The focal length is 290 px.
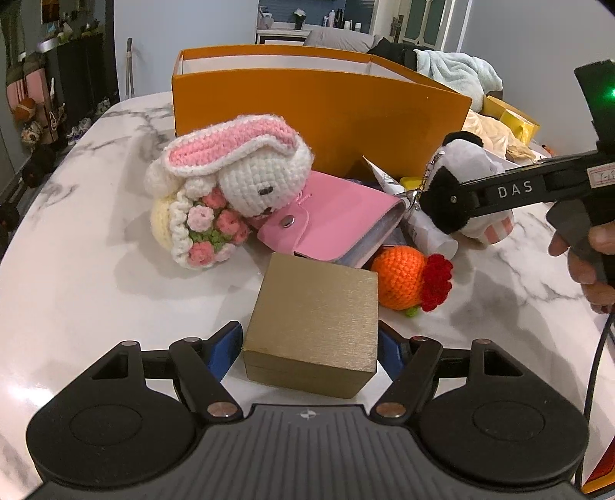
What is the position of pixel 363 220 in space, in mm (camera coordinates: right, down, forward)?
(32, -22, 160)

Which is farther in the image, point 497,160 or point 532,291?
point 497,160

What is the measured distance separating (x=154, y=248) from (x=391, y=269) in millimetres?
158

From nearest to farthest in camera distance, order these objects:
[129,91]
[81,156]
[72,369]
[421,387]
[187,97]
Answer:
[421,387] → [72,369] → [187,97] → [81,156] → [129,91]

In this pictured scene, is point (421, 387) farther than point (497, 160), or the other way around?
point (497, 160)

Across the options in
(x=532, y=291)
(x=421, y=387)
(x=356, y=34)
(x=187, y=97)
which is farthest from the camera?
(x=356, y=34)

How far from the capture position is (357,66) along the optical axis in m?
0.342

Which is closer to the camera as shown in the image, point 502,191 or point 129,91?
point 502,191

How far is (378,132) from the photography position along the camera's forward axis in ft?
0.715

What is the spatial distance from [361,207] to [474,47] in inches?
47.59

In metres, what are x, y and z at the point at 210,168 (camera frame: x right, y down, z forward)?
(-0.048, -0.045, 0.134)

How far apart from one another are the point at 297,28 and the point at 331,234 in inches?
84.54

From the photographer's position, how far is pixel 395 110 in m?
0.206

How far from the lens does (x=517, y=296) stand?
195mm

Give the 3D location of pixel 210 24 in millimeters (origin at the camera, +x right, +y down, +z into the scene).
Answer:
(-530, -1288, 1117)

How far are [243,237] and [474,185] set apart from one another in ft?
0.499

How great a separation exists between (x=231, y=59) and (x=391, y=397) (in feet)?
1.221

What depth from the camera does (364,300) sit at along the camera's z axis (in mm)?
125

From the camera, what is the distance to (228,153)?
0.131m

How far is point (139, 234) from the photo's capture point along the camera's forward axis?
0.627 feet

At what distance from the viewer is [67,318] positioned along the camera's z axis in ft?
0.442

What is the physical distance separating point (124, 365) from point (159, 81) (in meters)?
1.793

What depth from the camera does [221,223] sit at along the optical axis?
155mm
